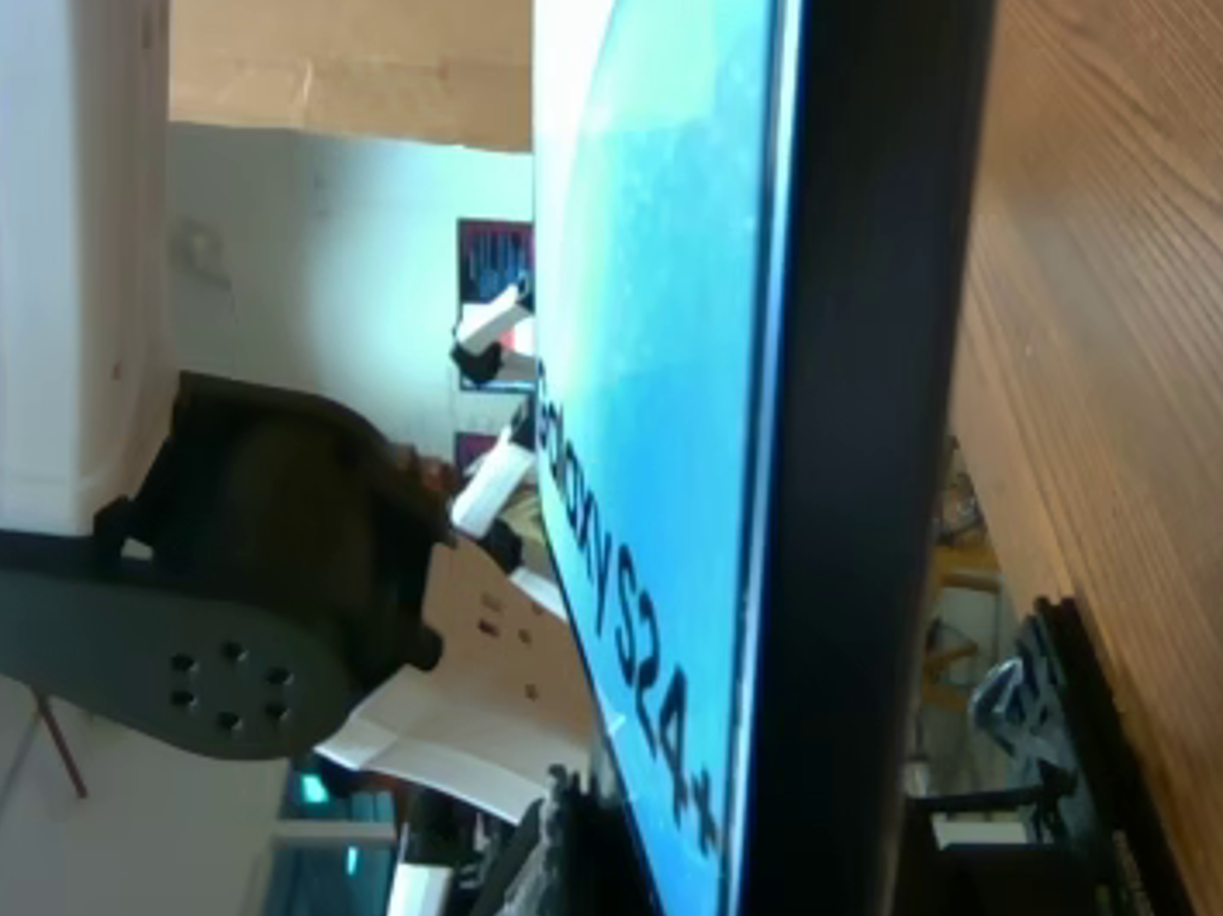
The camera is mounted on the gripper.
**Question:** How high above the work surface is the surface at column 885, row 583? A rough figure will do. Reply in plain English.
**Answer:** Measured up from the work surface, the surface at column 885, row 583 is at 0.25 meters.

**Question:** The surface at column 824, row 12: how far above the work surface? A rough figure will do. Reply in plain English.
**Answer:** The surface at column 824, row 12 is 0.26 meters above the work surface.

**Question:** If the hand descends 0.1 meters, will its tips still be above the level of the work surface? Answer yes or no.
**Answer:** yes

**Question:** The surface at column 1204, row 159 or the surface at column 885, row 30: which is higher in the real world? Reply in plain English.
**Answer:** The one that's higher is the surface at column 885, row 30.

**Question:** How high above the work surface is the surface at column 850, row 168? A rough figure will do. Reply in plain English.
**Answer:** Relative to the work surface, the height of the surface at column 850, row 168 is 0.26 meters.

